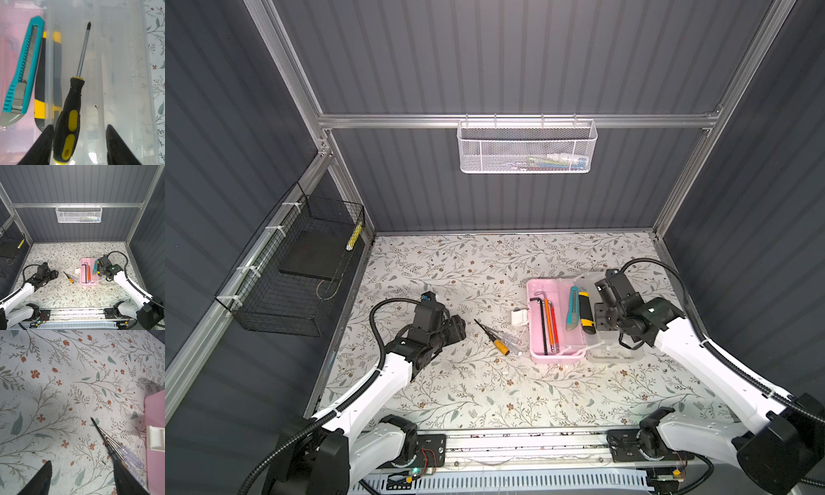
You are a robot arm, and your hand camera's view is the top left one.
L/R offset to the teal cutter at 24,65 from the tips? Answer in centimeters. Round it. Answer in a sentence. To line the gripper up with the teal cutter at 24,65, it needs to move 8 centimeters to the left.
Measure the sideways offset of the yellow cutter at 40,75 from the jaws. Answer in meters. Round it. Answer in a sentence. With respect to the gripper tips, the lateral displacement of the yellow cutter at 40,75 is 0.06 meters to the left.
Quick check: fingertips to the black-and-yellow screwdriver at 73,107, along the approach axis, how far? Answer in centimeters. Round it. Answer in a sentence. The along-axis distance from the fingertips to the black-and-yellow screwdriver at 73,107 works out to 3 centimeters.
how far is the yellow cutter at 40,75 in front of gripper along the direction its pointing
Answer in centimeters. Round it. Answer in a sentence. The fingertips would draw level with the yellow cutter at 40,75 after a forward move of 8 centimeters.
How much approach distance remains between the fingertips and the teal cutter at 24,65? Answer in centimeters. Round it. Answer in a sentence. Along where the gripper points, the separation between its tips and the teal cutter at 24,65 is 9 centimeters.
